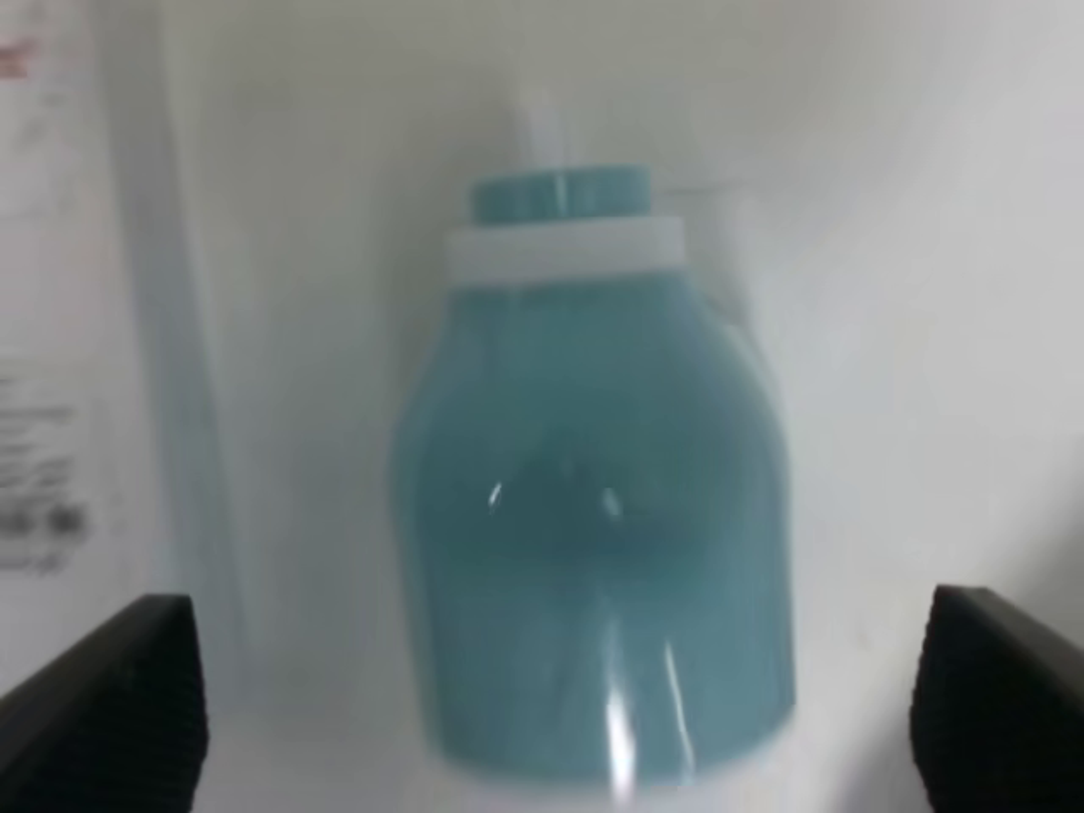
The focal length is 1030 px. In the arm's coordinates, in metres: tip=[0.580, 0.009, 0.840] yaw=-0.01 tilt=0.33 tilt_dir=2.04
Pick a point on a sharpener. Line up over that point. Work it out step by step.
Sharpener: pixel (593, 507)
Going straight down, the gripper lands at: (610, 512)
Gap right in the image: about -0.003 m
Gap up in the image: about 0.001 m
Image right, in the arm's axes = (cos(yaw), sin(yaw)) = (cos(-0.01), sin(-0.01)) = (1.000, -0.010)
Image up, in the arm's axes = (-sin(yaw), cos(yaw)) = (0.010, 1.000)
Move = gap right * image right + gap up * image up = -0.003 * (1.000, -0.010) + 0.001 * (0.010, 1.000) = (-0.003, 0.001) m
Goal = tip + move = (0.580, 0.009) + (-0.003, 0.001) = (0.577, 0.010) m
Length of the move = sqrt((-0.003)^2 + 0.001^2) = 0.003 m
Already lined up (within 0.02 m)? 0.003 < 0.02, so yes
